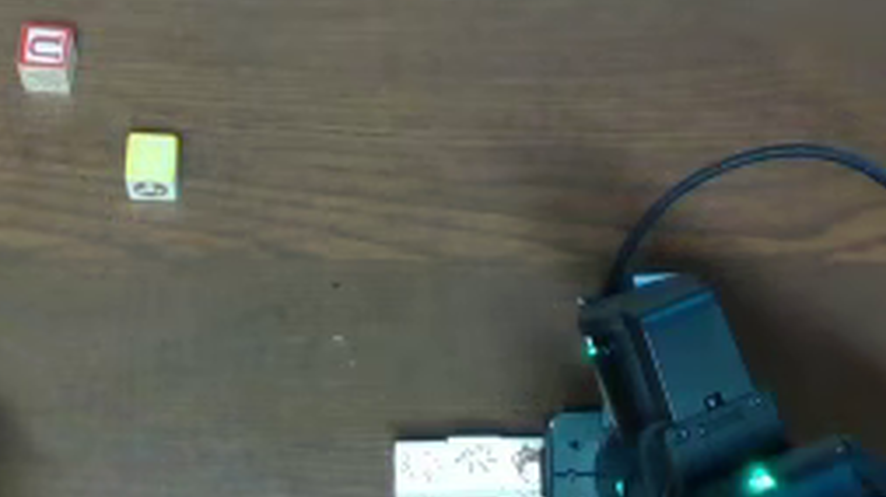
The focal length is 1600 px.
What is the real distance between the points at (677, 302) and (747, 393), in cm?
4.9
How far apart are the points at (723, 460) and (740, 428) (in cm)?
1.5
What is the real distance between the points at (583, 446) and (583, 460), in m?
0.007
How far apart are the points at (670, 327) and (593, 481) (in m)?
0.150
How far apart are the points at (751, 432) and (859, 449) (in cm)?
5.4
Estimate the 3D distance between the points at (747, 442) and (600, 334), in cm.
7.6
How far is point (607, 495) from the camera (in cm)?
77.7
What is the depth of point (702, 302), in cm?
66.3
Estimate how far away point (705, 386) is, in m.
0.665
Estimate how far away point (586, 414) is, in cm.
78.8
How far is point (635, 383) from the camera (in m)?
0.686
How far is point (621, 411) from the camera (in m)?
0.699
